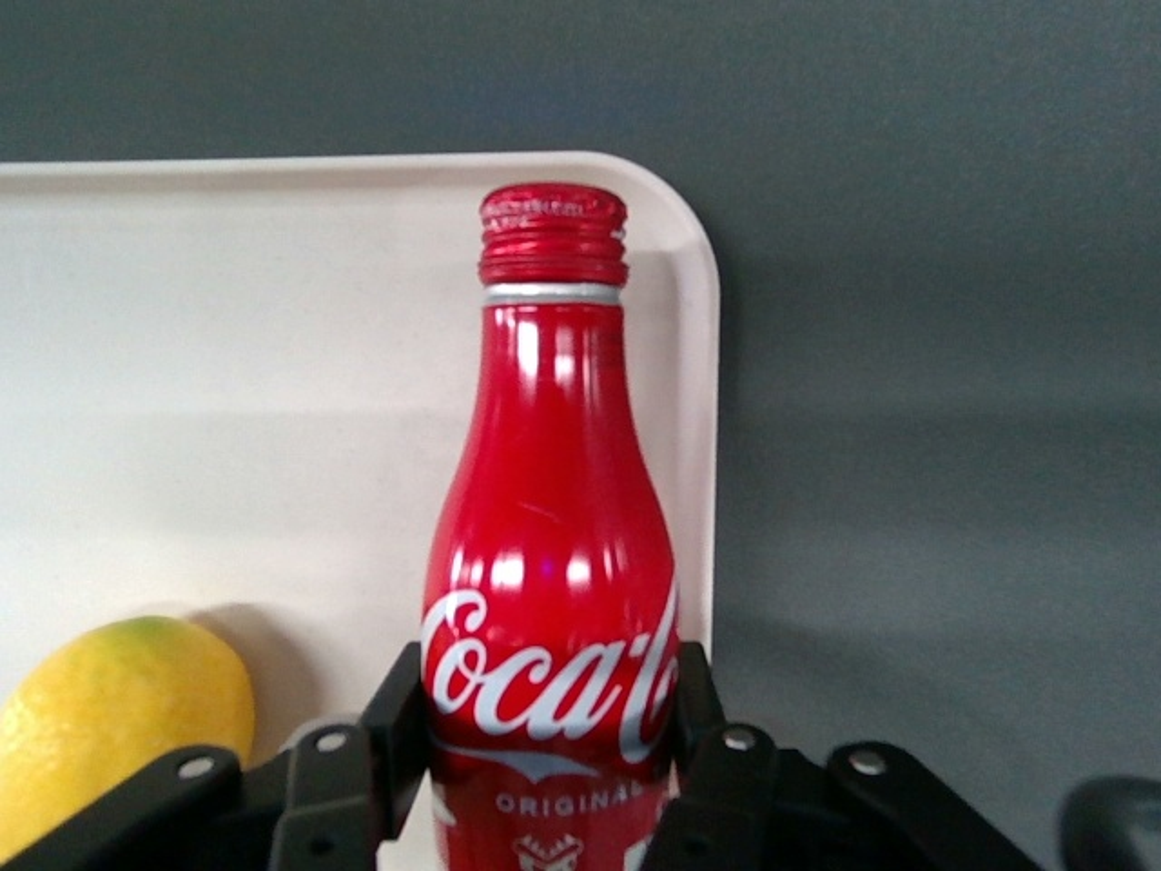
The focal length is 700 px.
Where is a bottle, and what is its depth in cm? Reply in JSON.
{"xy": [550, 599], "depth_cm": 11.7}
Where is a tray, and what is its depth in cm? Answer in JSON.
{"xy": [240, 340], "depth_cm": 18.9}
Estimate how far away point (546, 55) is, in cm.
17.8
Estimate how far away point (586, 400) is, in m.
0.12
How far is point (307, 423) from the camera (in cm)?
19.0
